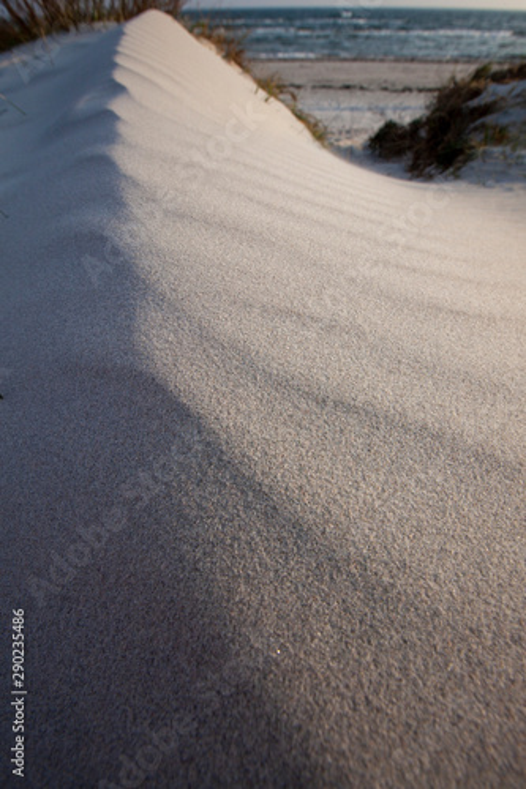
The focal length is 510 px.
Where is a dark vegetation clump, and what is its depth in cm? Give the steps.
Pixel: (447, 125)
Opposite edges: (383, 158), (525, 73)
Size in the image = √((525 - 383)² + (158 - 73)²) = 165 px
Real size ≈ 150.0 cm
Depth = focal length × real size / size in the image = 510 × 150.0 / 165 = 463.6 cm
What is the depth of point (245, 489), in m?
1.95
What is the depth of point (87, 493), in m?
1.96
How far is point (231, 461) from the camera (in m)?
1.99
